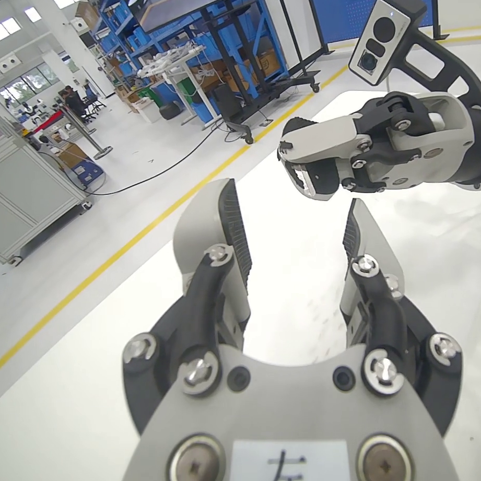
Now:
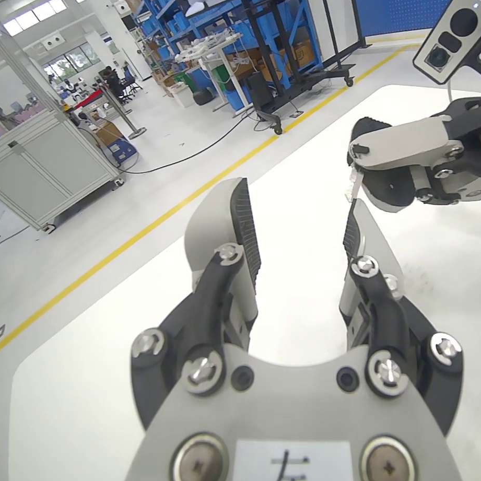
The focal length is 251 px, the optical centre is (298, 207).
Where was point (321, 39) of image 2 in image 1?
[285, 48]
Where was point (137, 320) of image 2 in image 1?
[109, 346]
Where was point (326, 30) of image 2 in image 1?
[288, 38]
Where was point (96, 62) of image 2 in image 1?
[55, 82]
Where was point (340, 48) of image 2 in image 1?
[304, 56]
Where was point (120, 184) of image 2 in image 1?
[88, 207]
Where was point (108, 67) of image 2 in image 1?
[68, 87]
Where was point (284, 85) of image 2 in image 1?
[252, 95]
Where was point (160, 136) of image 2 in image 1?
[127, 154]
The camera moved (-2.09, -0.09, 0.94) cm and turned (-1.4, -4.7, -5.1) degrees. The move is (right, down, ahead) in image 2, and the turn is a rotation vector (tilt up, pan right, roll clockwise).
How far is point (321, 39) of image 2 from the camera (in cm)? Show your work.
In image 1: (285, 48)
Lens distortion: small
With the camera's turn undone = (285, 48) rotated by (1.4, 4.7, 5.1) degrees = (320, 39)
Shift in x = 320 - 321 = -1 px, too small to triangulate
Estimated depth ~ 271.5 cm
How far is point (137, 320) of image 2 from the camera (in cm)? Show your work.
In image 1: (109, 346)
Lens distortion: too large to triangulate
Estimated depth ~ 37.2 cm
